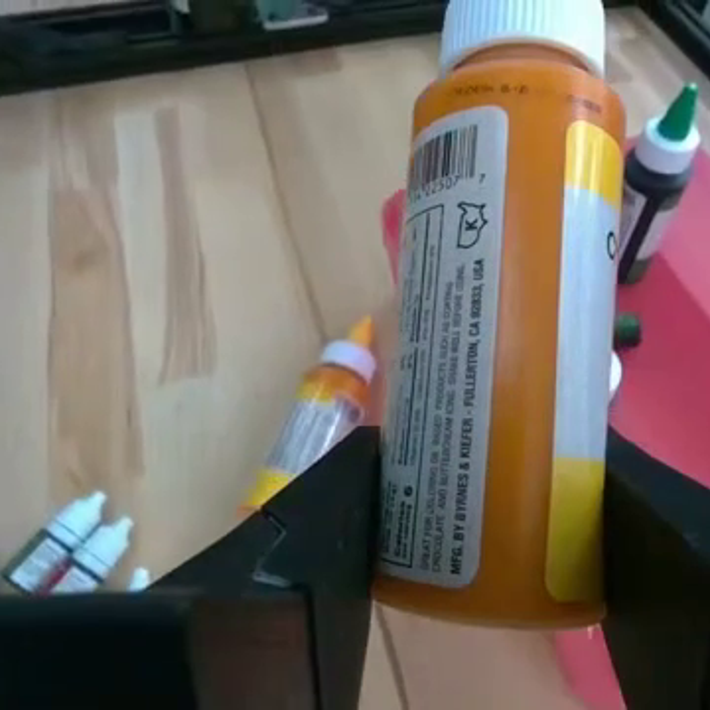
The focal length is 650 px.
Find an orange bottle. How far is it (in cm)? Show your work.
Pixel: (499, 336)
Opposite edges: (398, 305), (613, 317)
Size in the image = sqrt((613 - 398)**2 + (317 - 305)**2) = 215 px
True size ~ 3.0 cm
Depth = focal length * true size / size in the image = 650 * 3.0 / 215 = 9.1 cm
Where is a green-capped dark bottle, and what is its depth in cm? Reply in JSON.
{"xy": [657, 166], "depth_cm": 31.3}
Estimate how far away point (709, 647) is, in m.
0.063
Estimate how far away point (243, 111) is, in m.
0.459
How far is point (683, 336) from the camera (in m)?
0.361
